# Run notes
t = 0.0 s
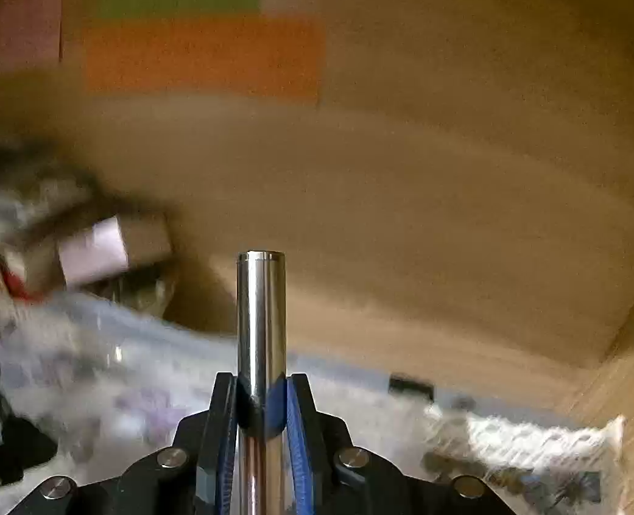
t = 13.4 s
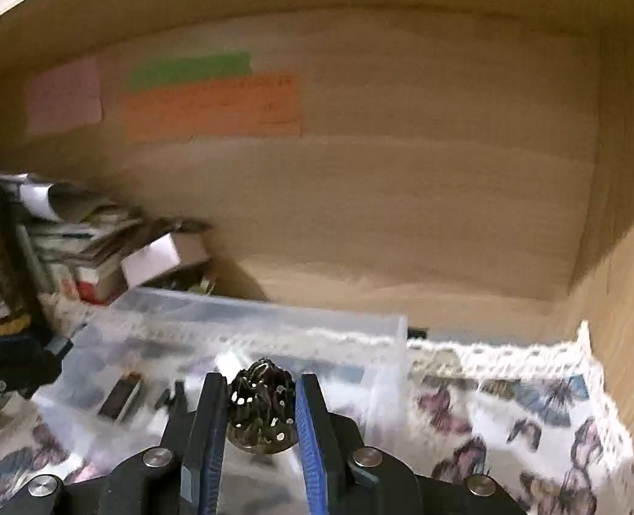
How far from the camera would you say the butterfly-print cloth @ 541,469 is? 8.8in
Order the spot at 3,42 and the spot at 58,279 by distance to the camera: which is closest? the spot at 3,42
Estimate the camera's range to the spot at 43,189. 11.6in
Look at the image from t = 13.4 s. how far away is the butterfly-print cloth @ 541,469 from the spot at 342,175 12.8in
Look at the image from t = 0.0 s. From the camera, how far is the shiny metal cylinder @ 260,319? 4.2in
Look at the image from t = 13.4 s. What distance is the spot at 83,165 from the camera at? 16.1in
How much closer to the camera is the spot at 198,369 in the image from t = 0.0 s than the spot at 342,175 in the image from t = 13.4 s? 3.7in
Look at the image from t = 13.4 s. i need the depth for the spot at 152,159 15.6in
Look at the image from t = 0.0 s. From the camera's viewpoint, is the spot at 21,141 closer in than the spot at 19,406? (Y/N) N
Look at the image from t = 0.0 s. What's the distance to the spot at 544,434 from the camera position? 10.1in
